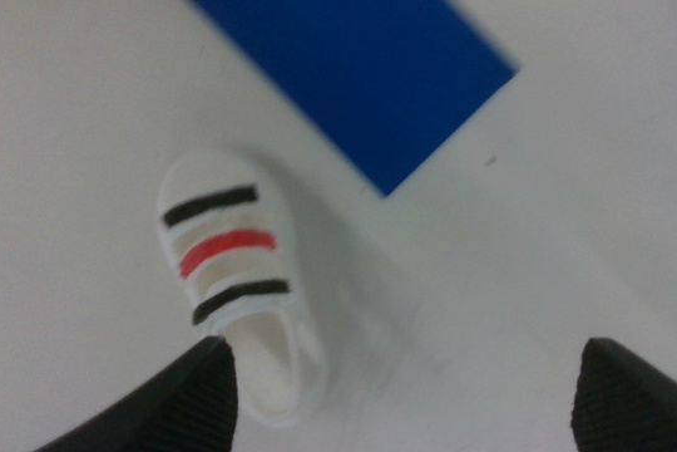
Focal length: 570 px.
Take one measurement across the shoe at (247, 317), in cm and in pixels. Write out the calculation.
Real size ≈ 13.2 cm
Edges: (206, 151), (275, 426)
Size in pixels = √((275 − 206)² + (426 − 151)²) = 284 px
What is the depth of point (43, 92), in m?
0.26
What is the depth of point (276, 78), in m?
0.27
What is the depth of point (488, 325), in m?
0.28
